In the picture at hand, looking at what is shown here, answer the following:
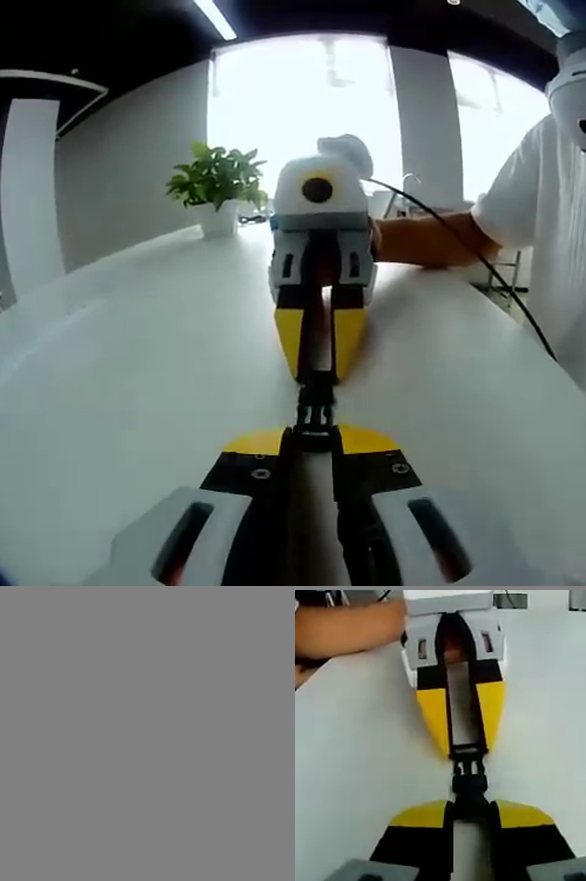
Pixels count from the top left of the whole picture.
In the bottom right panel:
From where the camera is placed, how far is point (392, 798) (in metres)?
0.154

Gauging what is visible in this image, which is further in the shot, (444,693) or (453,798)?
(444,693)

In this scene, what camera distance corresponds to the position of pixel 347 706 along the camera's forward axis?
24.9 cm

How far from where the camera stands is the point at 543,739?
17.9 centimetres

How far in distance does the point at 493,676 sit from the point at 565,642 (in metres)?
0.263

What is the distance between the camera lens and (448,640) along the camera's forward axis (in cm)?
21.5

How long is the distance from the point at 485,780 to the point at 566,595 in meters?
2.186

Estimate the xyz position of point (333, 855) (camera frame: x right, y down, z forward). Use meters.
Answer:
(-0.063, 0.071, 0.121)

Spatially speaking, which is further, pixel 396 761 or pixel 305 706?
pixel 305 706

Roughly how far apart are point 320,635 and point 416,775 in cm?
30.4

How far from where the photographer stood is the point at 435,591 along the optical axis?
0.170 meters

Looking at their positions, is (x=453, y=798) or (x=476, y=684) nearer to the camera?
(x=453, y=798)

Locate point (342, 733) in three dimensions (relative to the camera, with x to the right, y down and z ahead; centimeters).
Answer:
(-8.9, 0.1, 21.2)

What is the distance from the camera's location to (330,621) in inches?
13.12

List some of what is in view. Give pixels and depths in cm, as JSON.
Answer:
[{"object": "buckle", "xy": [466, 779], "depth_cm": 14.5}]

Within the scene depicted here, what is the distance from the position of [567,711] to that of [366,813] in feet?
0.608

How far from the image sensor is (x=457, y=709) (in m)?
0.223

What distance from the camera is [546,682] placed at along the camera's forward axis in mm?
249
